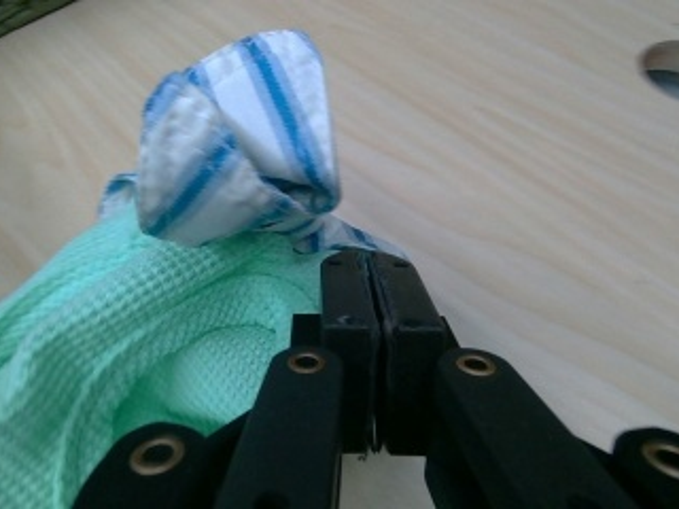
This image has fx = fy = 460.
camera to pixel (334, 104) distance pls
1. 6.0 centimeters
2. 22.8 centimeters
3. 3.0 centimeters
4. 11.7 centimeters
2. 22.8 centimeters

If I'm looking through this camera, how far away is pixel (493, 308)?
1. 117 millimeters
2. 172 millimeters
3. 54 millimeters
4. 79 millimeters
2. 172 millimeters

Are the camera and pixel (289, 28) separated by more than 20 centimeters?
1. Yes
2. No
1. Yes

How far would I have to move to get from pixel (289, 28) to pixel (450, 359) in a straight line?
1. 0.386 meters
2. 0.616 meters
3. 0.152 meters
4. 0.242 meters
4. 0.242 meters

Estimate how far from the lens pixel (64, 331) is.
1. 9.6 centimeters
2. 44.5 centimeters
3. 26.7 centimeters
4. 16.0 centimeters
1. 9.6 centimeters

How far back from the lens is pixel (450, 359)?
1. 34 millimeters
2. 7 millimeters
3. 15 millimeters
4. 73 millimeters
4. 73 millimeters

